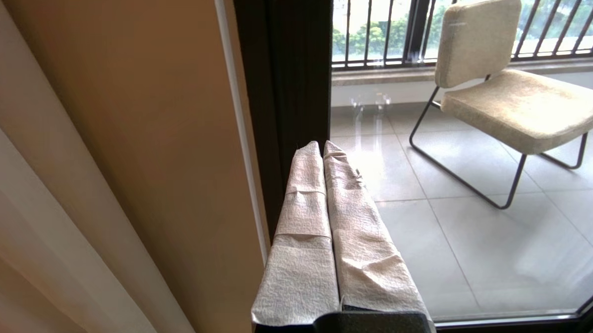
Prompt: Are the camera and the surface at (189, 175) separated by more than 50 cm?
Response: No.

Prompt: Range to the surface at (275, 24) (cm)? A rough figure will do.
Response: 41 cm.

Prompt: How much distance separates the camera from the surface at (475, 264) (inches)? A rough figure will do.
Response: 45 in.

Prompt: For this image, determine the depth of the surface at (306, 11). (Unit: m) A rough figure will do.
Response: 0.41 m.

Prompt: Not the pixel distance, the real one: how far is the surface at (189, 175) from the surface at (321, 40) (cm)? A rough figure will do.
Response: 25 cm.

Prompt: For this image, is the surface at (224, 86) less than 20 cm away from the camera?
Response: No.

